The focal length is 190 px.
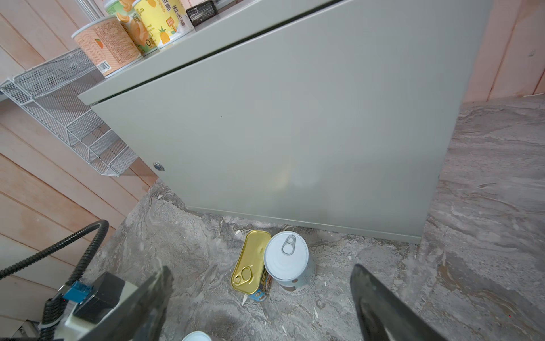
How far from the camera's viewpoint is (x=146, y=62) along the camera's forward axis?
236mm

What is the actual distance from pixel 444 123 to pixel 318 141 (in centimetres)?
11.2

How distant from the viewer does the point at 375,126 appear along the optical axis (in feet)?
0.63

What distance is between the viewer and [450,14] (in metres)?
0.12

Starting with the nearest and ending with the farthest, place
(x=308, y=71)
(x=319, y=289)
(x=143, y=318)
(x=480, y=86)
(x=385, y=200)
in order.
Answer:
1. (x=143, y=318)
2. (x=308, y=71)
3. (x=385, y=200)
4. (x=319, y=289)
5. (x=480, y=86)

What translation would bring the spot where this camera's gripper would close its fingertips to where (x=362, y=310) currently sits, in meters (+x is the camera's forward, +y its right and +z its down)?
(-0.010, 0.047, 0.009)

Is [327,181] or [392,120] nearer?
[392,120]

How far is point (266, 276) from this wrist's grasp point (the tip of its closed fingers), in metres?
0.27

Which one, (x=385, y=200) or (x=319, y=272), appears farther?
(x=319, y=272)

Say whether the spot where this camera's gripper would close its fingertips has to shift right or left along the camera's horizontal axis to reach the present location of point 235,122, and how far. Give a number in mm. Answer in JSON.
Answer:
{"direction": "left", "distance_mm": 32}

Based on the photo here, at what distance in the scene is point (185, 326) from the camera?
13.83 inches

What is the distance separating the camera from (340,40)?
15.3 cm

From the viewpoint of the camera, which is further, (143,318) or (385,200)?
(385,200)

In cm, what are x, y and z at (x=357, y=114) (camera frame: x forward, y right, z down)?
(19.0, 9.9, -4.9)

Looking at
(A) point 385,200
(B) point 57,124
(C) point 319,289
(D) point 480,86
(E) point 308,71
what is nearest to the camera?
(E) point 308,71

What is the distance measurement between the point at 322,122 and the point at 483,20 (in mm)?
122

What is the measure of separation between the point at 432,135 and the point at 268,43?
173 mm

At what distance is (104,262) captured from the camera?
0.56 meters

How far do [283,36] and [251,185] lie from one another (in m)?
0.24

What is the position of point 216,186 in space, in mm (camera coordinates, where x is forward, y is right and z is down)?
(405, -91, 40)

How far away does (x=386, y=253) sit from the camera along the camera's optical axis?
0.31 meters

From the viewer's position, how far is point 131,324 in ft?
0.21

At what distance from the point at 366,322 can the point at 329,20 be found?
0.18m

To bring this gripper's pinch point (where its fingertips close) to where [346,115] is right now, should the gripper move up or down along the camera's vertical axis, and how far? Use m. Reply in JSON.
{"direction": "up", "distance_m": 0.100}

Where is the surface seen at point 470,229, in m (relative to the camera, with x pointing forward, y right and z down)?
(0.288, 0.320, 0.089)

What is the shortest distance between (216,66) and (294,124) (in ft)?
0.35

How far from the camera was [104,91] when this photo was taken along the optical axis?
30.8 centimetres
